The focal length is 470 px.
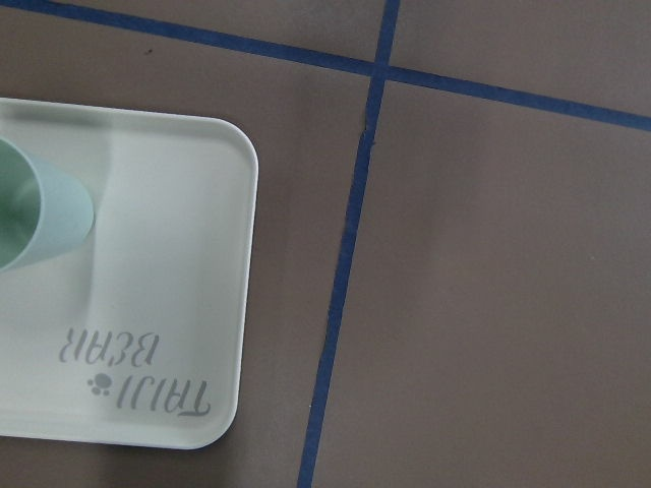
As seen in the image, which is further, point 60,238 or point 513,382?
point 513,382

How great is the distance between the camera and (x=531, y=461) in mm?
343

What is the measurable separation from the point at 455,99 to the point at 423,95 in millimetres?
23

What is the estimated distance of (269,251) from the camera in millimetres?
329

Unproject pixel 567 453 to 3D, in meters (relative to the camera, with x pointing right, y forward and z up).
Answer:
(0.176, 0.344, -0.155)

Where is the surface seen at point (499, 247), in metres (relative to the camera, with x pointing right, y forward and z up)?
(0.124, 0.338, -0.004)

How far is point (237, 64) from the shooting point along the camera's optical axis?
1.068 feet

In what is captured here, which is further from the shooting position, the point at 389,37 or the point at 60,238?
the point at 389,37

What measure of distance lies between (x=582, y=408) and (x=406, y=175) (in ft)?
0.70

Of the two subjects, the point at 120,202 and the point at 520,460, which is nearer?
the point at 120,202

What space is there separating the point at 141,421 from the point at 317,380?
0.408 feet

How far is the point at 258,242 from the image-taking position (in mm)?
328

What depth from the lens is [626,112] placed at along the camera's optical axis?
0.34 meters

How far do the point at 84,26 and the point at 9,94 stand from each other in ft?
0.22

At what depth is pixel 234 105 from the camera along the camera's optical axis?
0.33m

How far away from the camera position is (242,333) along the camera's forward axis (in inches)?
12.91

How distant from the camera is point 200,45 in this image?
0.32m

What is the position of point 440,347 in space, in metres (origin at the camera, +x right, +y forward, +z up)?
(0.082, 0.337, -0.075)

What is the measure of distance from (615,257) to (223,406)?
0.30 meters

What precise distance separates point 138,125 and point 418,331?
0.791ft

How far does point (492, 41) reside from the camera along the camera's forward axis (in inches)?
13.19
